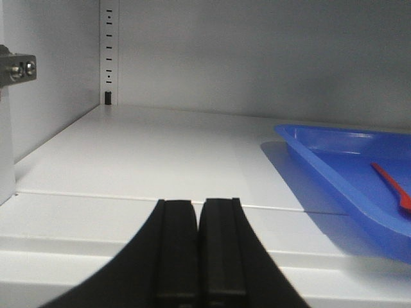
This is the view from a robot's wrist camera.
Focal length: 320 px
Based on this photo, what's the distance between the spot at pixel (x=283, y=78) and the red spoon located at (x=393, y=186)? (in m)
Taking depth into account, the spot at pixel (x=283, y=78) and the red spoon located at (x=393, y=186) are 0.311 meters apart.
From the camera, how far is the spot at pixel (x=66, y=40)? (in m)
The estimated depth of the spot at pixel (x=66, y=40) from the camera is 0.388 meters.
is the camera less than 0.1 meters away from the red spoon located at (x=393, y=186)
Nope
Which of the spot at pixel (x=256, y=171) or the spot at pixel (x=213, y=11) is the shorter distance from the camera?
Of the spot at pixel (x=213, y=11) and the spot at pixel (x=256, y=171), the one nearer the lens is the spot at pixel (x=256, y=171).
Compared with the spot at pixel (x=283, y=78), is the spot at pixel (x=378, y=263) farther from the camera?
Nope
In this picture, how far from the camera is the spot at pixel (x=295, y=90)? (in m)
The spot at pixel (x=295, y=90) sits 0.578 meters from the camera.
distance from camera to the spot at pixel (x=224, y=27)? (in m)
The estimated depth of the spot at pixel (x=224, y=27) from the camera is 0.545 meters.
